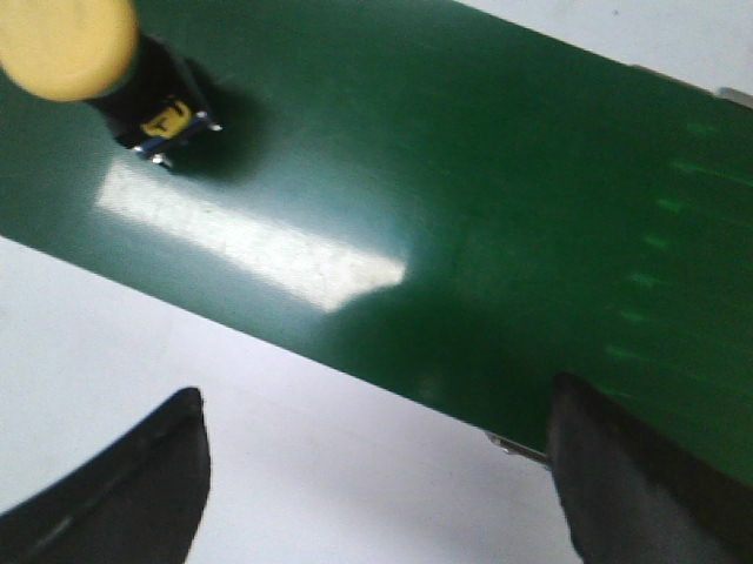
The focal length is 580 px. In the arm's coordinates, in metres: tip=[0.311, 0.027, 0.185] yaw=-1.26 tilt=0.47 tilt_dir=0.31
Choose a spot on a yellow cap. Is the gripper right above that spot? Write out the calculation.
Yellow cap: pixel (66, 49)
Where the gripper would land: (386, 383)
Gap right in the picture ≈ -0.075 m
Gap up in the picture ≈ 0.088 m
Picture right, in the arm's axes = (cos(yaw), sin(yaw)) = (cos(-1.26), sin(-1.26)) = (0.306, -0.952)
Picture up, in the arm's axes = (-sin(yaw), cos(yaw)) = (0.952, 0.306)
Move = gap right × picture right + gap up × picture up = -0.075 × (0.306, -0.952) + 0.088 × (0.952, 0.306) = (0.061, 0.098) m
Goal = tip + move = (0.311, 0.027) + (0.061, 0.098) = (0.372, 0.125) m
Length of the move = √(0.061² + 0.098²) = 0.115 m
Lined up (within 0.02 m)? 0.115 ≥ 0.02, so no
